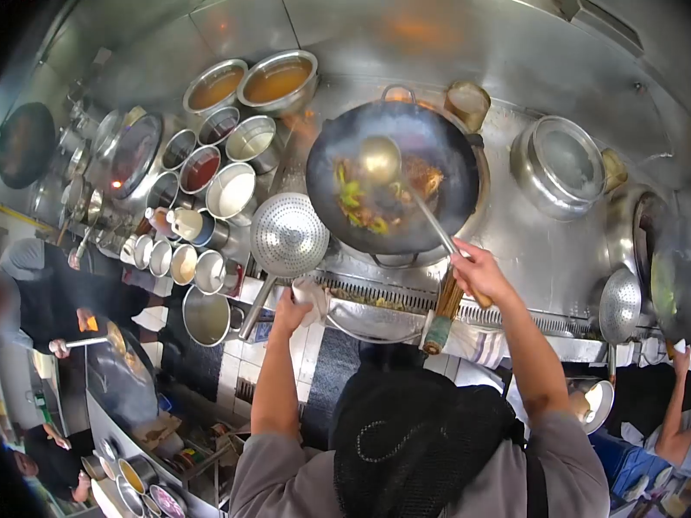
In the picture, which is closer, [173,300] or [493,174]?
[493,174]

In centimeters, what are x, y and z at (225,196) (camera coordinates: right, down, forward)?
(-38.6, -19.9, 77.5)

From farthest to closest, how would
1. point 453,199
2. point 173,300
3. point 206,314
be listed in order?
point 173,300 → point 206,314 → point 453,199

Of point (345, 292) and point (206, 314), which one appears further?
point (206, 314)

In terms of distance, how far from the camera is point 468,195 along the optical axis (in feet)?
2.051

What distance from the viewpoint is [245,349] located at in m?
1.575

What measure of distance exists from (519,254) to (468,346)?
36.4 centimetres

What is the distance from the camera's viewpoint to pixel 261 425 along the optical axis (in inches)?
14.52

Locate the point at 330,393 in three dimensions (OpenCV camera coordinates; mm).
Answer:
(-100, 779, 1402)

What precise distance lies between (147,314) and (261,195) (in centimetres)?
194.3

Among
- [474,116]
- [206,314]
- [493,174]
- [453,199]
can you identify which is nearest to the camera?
[453,199]

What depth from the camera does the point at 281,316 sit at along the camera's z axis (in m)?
0.599

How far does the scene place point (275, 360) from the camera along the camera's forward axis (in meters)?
0.504

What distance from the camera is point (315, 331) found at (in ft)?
4.843

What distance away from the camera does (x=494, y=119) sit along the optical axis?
80.7 centimetres

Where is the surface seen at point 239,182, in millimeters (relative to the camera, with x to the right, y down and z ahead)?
(-350, -250, 802)

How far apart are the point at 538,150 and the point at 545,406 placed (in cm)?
71.0

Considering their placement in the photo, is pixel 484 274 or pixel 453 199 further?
pixel 453 199

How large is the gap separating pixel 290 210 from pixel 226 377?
134.3cm

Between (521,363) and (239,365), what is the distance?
1634mm

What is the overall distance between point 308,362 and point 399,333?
977 millimetres

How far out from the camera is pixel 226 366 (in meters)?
1.545

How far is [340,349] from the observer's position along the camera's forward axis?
1.428 m
